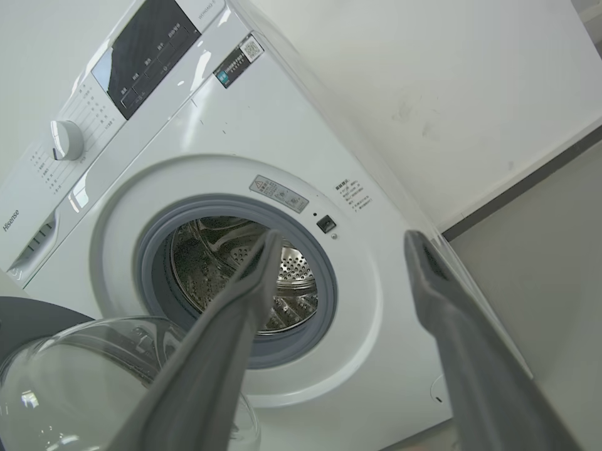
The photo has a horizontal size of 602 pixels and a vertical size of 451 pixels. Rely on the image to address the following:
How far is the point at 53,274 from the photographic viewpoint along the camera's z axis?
0.56 metres

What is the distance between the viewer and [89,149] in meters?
0.47

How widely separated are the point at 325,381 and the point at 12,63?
4.200 feet

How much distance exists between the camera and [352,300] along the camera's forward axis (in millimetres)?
510

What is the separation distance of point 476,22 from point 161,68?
0.84 m

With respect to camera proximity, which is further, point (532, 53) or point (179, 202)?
point (532, 53)

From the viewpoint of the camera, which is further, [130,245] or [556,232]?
[556,232]

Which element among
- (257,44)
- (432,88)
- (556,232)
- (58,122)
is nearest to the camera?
(257,44)

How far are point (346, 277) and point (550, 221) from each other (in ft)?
2.18

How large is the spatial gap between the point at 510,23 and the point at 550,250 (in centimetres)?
63.1

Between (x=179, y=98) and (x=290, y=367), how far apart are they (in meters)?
0.49

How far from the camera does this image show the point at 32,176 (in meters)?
0.51

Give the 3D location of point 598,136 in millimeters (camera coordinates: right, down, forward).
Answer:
(898, -272, 815)

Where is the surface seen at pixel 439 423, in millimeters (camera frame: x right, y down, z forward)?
(272, 393, 577)

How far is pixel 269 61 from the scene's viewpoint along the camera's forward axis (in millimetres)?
374

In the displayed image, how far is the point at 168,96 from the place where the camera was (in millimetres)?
415

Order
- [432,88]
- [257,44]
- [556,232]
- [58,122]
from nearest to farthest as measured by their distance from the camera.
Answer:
[257,44] < [58,122] < [556,232] < [432,88]

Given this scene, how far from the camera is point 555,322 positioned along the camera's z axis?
0.57m

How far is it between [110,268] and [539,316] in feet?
2.75

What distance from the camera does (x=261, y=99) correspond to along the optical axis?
1.285 ft

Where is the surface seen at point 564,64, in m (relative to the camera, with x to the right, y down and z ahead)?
(0.748, -0.464, 0.778)

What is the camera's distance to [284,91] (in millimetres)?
383
